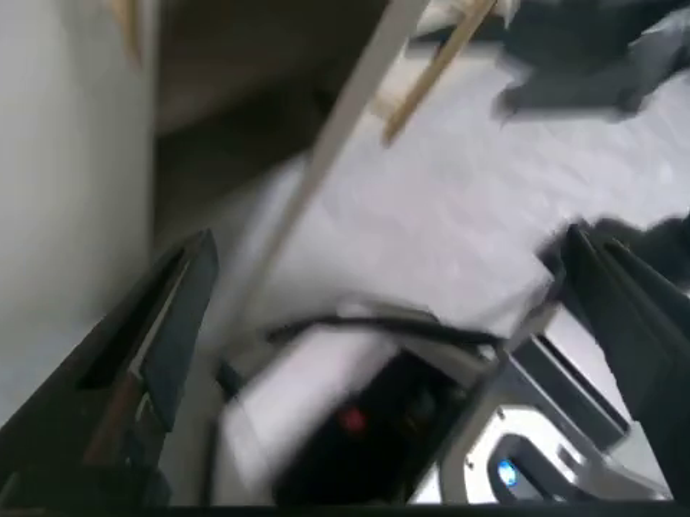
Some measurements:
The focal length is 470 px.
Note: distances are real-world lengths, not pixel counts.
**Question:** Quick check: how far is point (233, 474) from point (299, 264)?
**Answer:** 452 millimetres.

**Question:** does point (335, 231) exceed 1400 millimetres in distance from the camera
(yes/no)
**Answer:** No.

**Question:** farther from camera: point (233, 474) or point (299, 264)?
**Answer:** Point (299, 264).

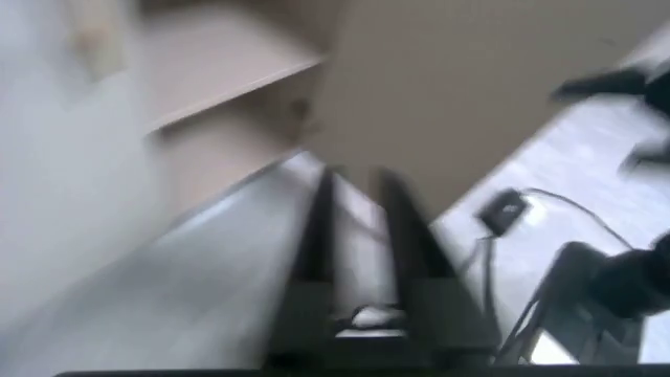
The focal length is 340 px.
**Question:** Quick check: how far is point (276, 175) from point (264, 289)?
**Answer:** 312 millimetres.

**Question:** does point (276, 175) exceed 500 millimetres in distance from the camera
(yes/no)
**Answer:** Yes.

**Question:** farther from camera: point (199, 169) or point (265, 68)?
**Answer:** Point (199, 169).

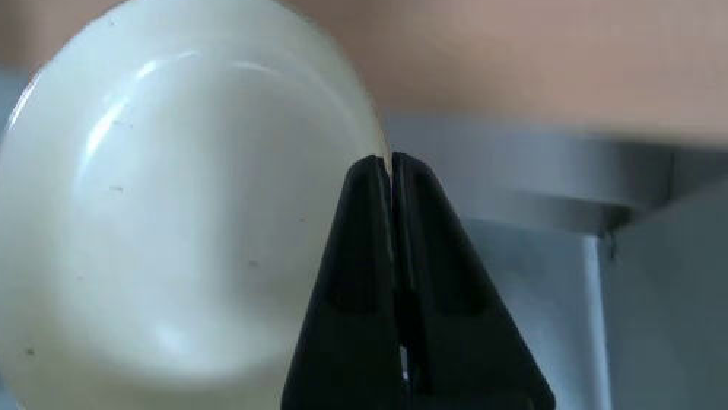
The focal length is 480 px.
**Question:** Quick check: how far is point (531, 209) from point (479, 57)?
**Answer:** 656 millimetres.

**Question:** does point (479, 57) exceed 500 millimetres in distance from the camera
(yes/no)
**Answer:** No.

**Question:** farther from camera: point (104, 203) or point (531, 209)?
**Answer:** Point (531, 209).

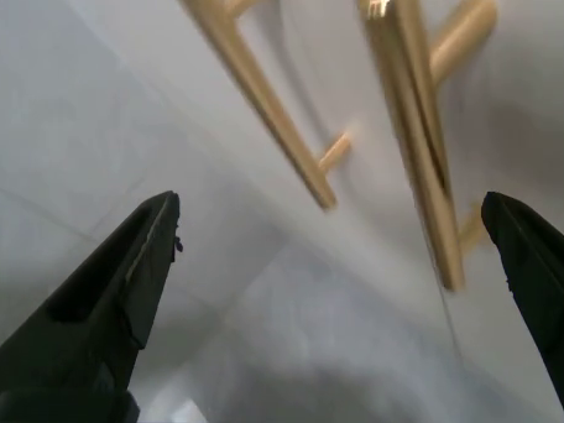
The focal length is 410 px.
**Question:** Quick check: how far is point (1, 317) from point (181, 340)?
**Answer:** 311 millimetres.

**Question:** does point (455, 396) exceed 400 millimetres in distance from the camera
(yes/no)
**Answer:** Yes.

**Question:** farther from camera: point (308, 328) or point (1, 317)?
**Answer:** Point (308, 328).

